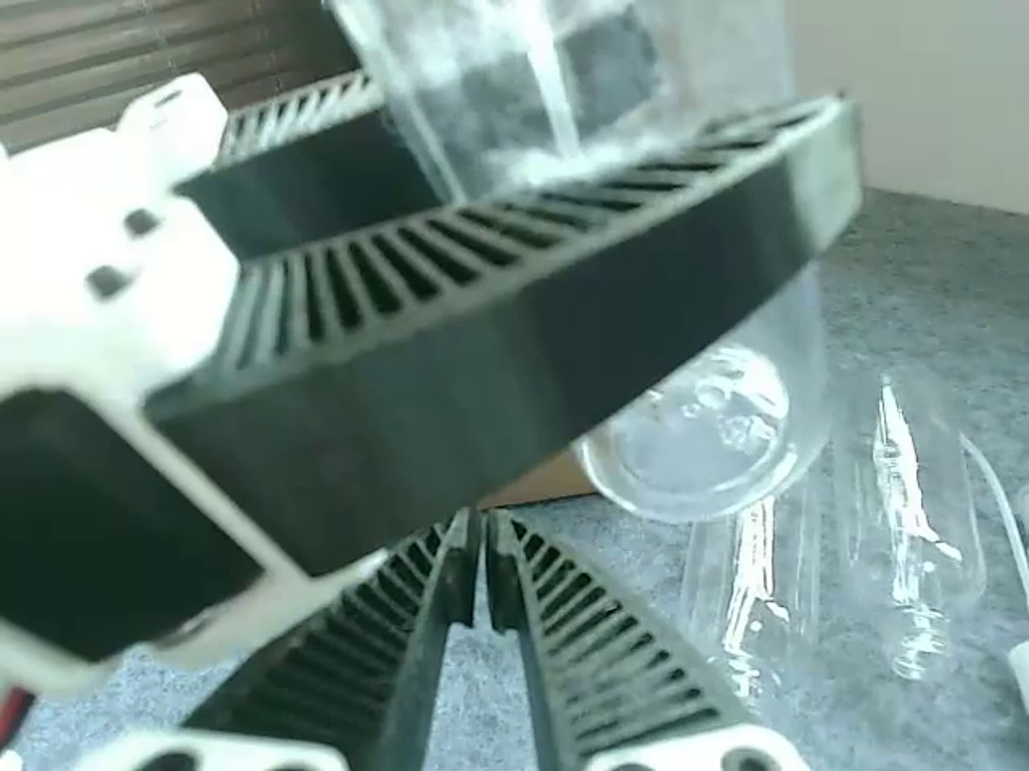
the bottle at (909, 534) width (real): 48 mm
